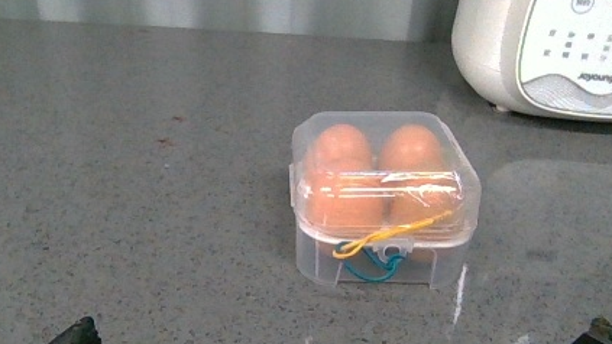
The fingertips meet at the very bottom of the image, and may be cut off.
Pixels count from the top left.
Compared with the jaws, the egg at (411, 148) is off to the right.
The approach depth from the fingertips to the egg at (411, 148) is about 0.241 meters.
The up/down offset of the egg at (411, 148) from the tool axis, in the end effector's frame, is 0.066 meters down.
